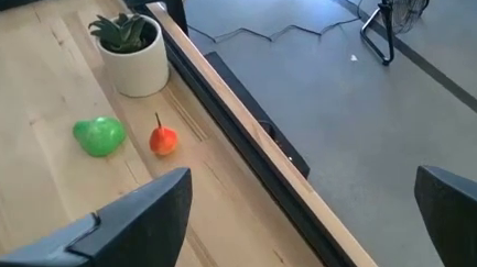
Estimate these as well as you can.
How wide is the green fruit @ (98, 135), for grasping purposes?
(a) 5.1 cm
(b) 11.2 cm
(a)
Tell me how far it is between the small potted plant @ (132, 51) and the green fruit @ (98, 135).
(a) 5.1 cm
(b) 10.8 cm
(b)
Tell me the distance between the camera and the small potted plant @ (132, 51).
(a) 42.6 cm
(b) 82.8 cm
(a)
